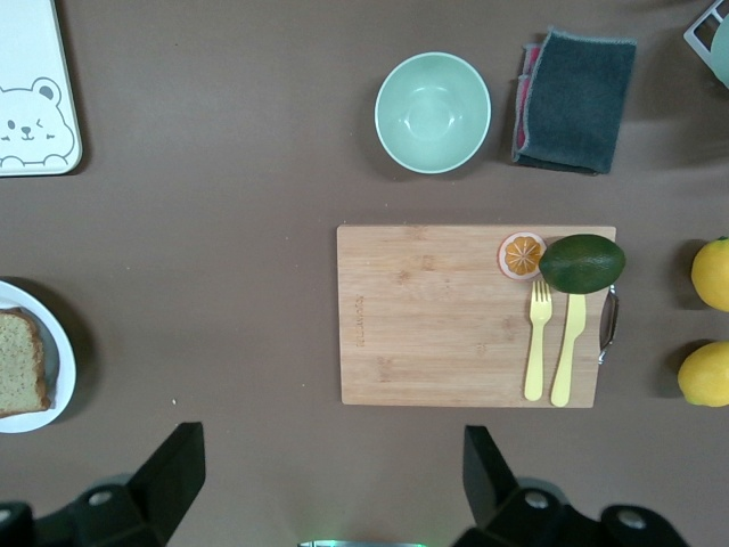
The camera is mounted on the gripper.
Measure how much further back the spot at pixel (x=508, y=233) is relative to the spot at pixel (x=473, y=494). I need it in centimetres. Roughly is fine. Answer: approx. 39 cm
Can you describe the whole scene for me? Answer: A grey-brown tabletop is seen from above, with a wooden board near the middle holding yellow utensils, a citrus slice and a dark green fruit. Around it are a mint green bowl, a folded dark teal cloth, yellow fruits, a plate of bread and a white item with a bear drawing. Two black gripper parts reach in from the bottom edge.
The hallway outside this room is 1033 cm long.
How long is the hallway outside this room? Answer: The hallway is 1033 cm long.
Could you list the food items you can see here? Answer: Bread, a citrus slice, a dark green avocado-like fruit, and two lemon-like yellow fruits.
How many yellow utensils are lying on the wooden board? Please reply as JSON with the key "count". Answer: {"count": 2}
